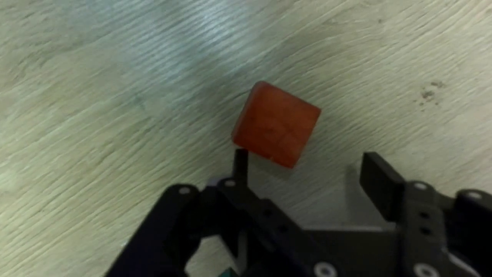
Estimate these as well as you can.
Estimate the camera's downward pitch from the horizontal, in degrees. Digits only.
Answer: 82
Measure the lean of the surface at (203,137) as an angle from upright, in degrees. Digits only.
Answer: 90
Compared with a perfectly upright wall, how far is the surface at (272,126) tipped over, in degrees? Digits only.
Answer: 87
